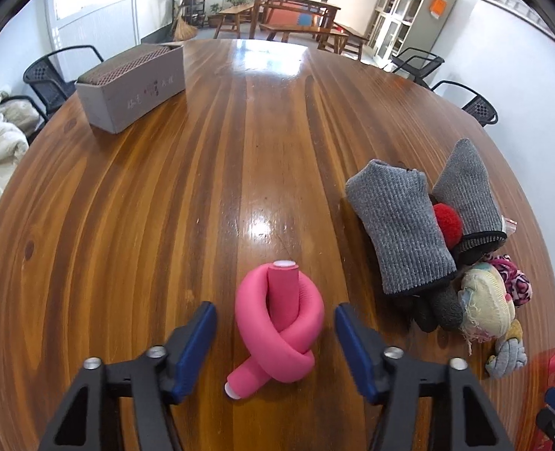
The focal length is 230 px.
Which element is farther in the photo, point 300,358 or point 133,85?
point 133,85

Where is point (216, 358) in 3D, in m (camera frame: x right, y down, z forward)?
(-0.031, 0.068, 0.103)

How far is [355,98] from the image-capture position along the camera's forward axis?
10.66 inches

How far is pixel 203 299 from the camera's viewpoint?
4.61 inches

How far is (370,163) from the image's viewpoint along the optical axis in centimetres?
13.6

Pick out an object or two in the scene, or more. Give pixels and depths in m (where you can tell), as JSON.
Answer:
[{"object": "grey rectangular box", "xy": [131, 87], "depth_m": 0.150}, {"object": "knot", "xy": [277, 330]}, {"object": "wooden table", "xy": [158, 207], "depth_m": 0.141}]

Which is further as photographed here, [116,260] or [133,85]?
[133,85]

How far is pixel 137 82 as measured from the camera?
153 mm

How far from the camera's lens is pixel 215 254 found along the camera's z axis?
13.2cm

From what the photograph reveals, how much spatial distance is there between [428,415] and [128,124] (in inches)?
13.56

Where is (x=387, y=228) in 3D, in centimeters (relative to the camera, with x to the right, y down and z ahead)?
(6.5, 0.1, 12.9)

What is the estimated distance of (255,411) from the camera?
9.1 cm

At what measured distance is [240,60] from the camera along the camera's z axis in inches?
11.02

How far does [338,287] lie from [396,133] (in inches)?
8.60

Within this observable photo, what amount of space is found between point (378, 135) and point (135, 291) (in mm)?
267

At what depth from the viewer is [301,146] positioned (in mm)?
193

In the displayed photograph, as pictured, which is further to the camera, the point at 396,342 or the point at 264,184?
the point at 264,184

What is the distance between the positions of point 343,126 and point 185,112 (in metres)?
0.160
